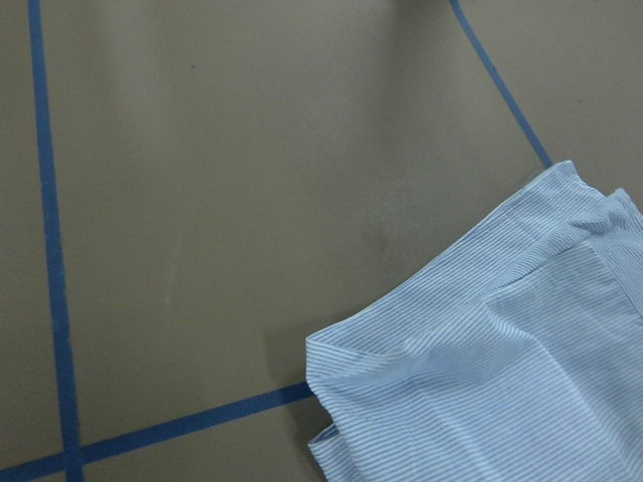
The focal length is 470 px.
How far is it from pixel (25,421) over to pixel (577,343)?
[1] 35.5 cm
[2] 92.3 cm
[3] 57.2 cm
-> [1] 35.5 cm
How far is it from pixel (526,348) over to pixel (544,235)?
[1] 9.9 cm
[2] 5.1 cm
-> [1] 9.9 cm
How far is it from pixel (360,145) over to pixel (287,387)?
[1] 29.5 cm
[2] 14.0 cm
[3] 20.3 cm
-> [3] 20.3 cm
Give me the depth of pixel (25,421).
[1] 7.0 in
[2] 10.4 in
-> [2] 10.4 in
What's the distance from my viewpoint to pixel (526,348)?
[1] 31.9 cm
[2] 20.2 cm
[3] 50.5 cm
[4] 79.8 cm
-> [1] 31.9 cm
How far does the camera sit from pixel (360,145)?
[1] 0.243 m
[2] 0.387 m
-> [2] 0.387 m
